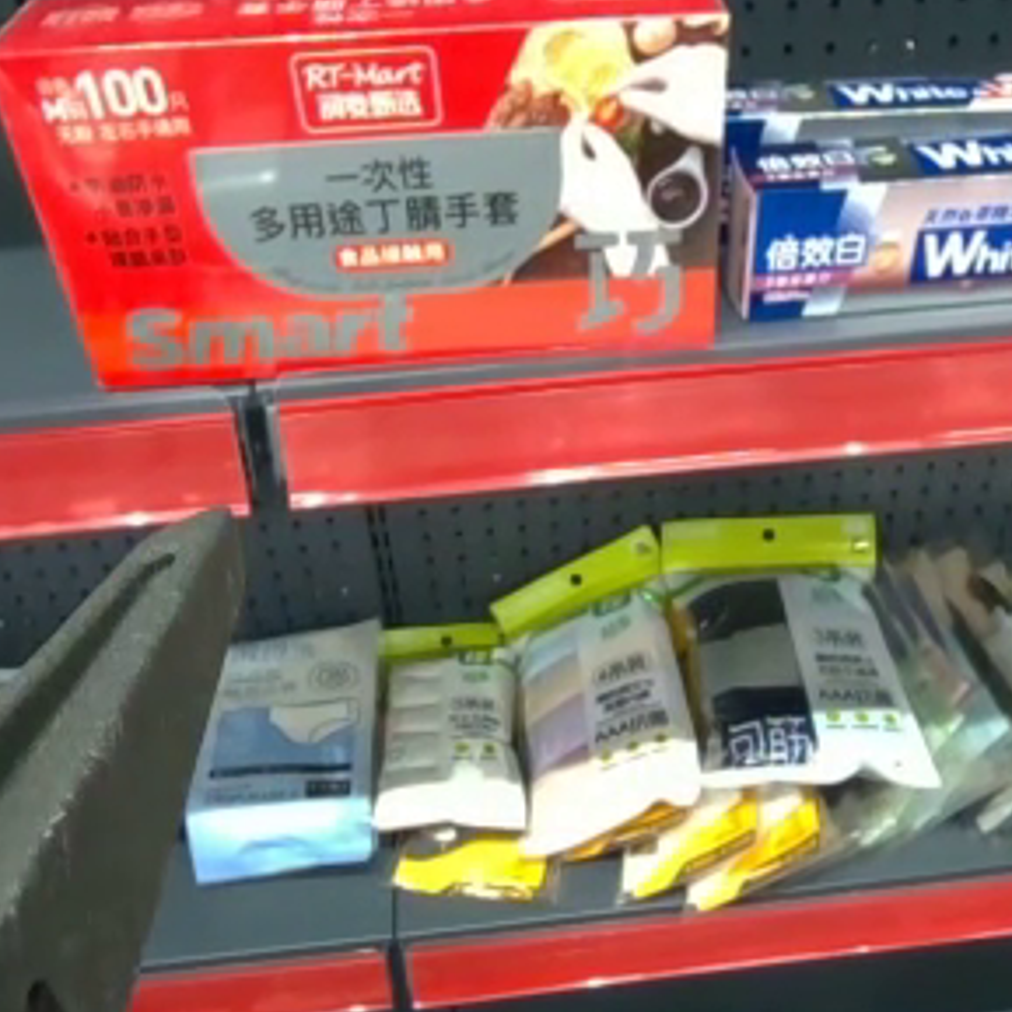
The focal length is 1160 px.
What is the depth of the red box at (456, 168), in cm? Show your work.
Physical span: about 22.6 cm
Edges: (30, 196), (715, 152)
Span in pixels = sqrt((715 - 30)^2 + (196 - 152)^2) = 686 px
Distance from the camera = focal length * physical span / span in pixels = 1160 * 22.6 / 686 = 38.2 cm
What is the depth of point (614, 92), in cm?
37.0
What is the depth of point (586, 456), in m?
0.43
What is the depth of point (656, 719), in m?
0.72
